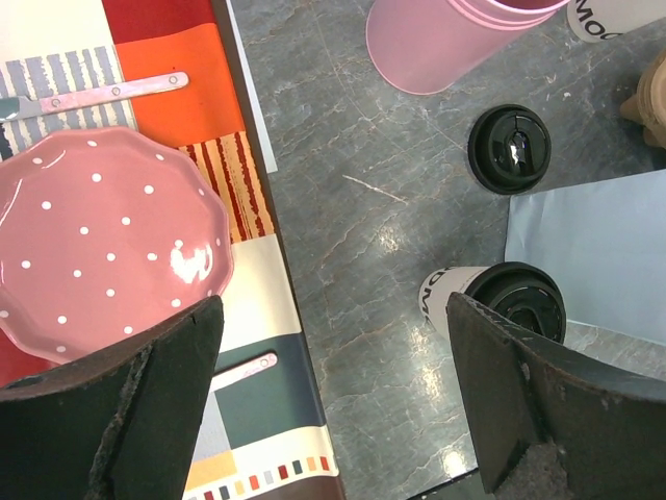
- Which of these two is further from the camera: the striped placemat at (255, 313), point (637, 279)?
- the striped placemat at (255, 313)
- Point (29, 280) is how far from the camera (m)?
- roughly 0.326 m
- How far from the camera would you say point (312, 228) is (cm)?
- roughly 38.0 cm
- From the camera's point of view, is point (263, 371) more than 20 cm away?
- yep
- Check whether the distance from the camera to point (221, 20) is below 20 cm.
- nope
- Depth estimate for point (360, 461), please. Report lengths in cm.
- roughly 40.5 cm
